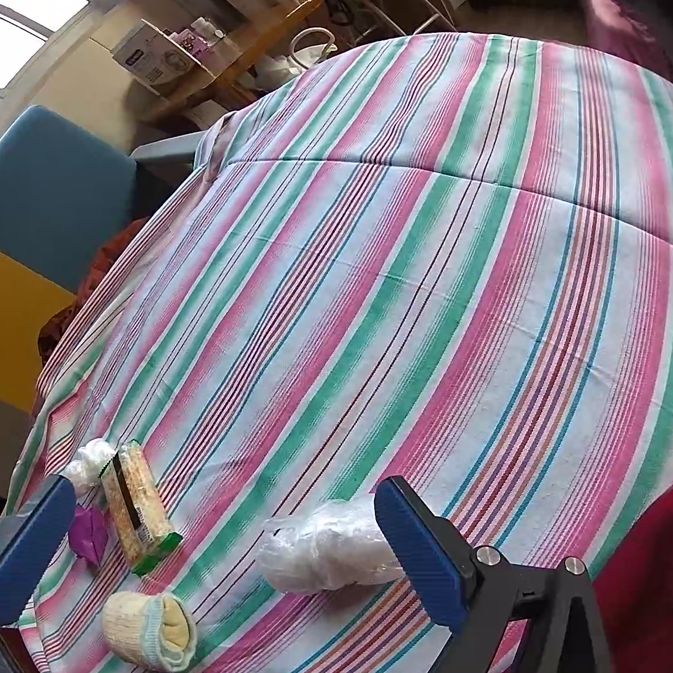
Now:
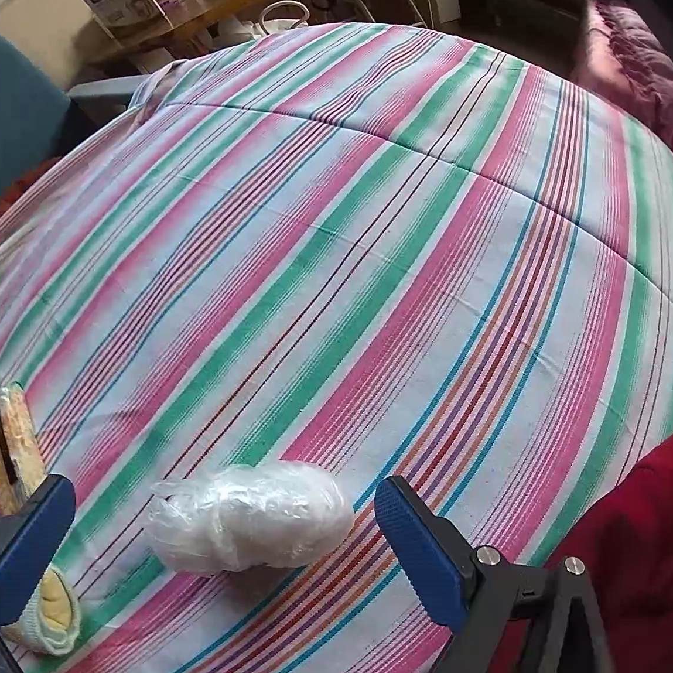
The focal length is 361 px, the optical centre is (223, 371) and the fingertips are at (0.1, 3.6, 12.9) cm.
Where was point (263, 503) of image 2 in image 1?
[350, 531]
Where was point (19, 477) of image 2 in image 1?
[143, 522]
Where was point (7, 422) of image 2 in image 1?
[129, 476]
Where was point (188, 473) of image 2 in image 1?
[293, 510]
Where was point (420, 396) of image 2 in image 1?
[486, 423]
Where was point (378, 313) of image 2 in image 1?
[445, 350]
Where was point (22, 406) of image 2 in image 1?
[142, 460]
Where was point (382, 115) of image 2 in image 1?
[424, 144]
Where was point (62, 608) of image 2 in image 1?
[181, 632]
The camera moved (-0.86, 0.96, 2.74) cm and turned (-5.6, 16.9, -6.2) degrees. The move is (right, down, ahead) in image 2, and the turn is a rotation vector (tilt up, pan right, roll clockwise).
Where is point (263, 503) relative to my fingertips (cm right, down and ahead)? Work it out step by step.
In image 1: (350, 531)
Lens distortion: too large to triangulate
Depth: about 11.1 cm
Right of the camera: about 1.3 cm
Down from the camera: about 4.3 cm
Offset = (right, down, depth) - fingertips = (1.3, 4.3, 11.1) - (0.1, 3.6, 12.9) = (1.2, 0.7, -1.8) cm
Would closing now pinch that exact spot? yes
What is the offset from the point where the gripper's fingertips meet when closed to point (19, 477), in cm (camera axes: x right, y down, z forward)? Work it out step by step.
In image 1: (143, 522)
Lens distortion: too large to triangulate
Depth: about 19.4 cm
Right of the camera: about -12.8 cm
Down from the camera: about 6.7 cm
Offset = (right, down, depth) - fingertips = (-12.8, 6.7, 19.4) - (0.1, 3.6, 12.9) = (-12.9, 3.1, 6.5) cm
Would closing now pinch that exact spot? no
